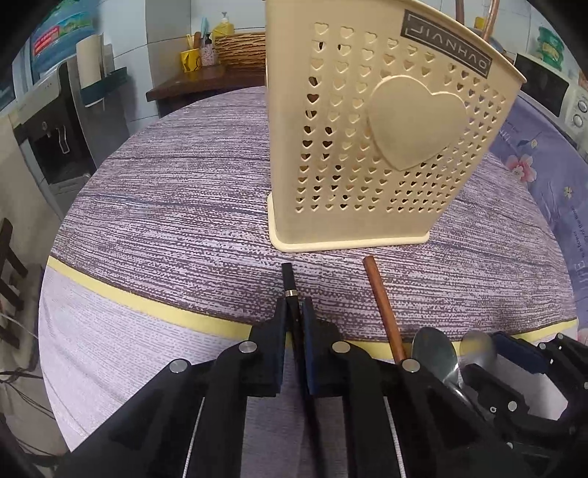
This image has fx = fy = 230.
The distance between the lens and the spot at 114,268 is 5 in.
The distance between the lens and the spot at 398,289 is 6 in.
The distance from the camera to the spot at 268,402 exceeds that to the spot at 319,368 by 1 in.
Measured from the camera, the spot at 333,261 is 6 in away.
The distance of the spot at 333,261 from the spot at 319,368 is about 4 in.
